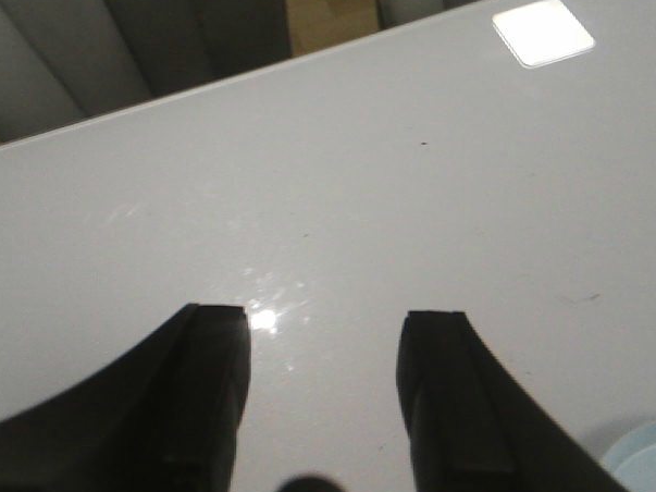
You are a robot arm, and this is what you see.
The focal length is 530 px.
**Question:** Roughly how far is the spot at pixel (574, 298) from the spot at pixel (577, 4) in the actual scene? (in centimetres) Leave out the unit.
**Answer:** 40.3

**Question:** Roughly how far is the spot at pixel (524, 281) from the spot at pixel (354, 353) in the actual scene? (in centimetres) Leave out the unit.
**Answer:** 16.5

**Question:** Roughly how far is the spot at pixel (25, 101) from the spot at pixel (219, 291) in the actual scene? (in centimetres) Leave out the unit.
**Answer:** 47.6

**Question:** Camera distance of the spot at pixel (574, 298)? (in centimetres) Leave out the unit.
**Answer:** 46.7

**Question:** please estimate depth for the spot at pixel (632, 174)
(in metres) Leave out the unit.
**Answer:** 0.522

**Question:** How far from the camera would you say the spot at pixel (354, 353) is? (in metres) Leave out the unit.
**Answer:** 0.465

